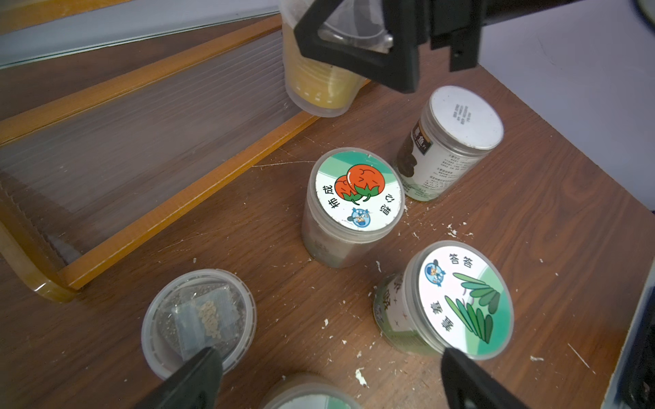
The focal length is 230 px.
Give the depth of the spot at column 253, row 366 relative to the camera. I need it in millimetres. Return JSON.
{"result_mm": 202}
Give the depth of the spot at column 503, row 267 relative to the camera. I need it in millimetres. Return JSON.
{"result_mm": 296}
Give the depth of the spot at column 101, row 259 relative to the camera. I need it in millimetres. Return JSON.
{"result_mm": 195}
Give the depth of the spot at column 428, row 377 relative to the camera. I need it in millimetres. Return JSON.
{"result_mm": 226}
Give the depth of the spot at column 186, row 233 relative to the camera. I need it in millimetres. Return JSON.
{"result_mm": 236}
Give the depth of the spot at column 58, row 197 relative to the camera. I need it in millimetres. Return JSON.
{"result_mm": 226}
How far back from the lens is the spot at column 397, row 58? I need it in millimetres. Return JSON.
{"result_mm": 115}
